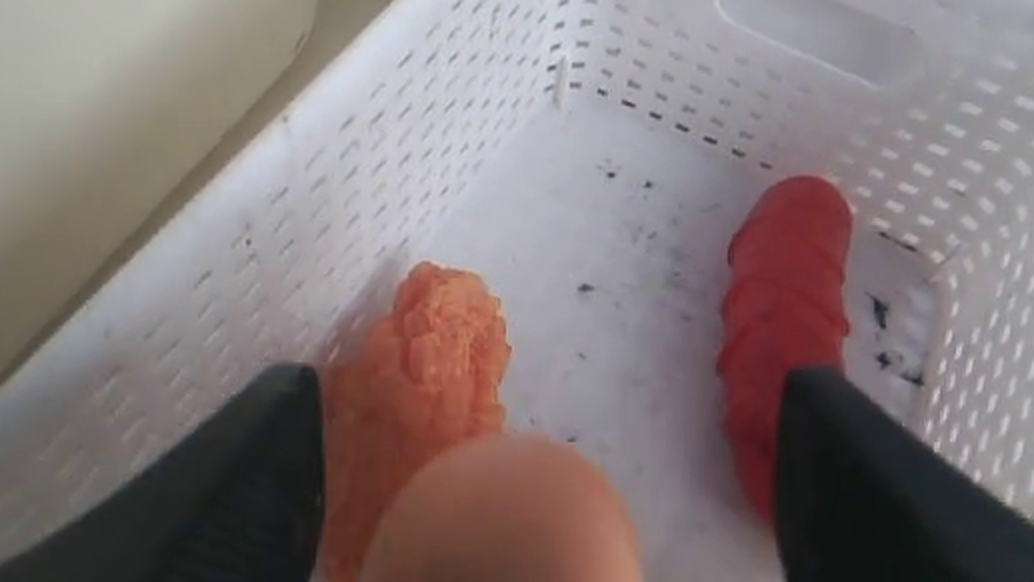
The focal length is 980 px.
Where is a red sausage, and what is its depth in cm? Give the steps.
Pixel: (785, 303)
Edges: (724, 343), (841, 351)
Apparent span = sqrt((841 - 724)^2 + (351 - 343)^2) = 117 px
Actual span: about 2.7 cm
Depth = focal length * actual span / apparent span = 980 * 2.7 / 117 = 22.6 cm
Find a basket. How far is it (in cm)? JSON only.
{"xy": [851, 45], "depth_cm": 24.6}
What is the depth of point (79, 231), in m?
0.213
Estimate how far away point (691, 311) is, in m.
0.253
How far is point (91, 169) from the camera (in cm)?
20.6
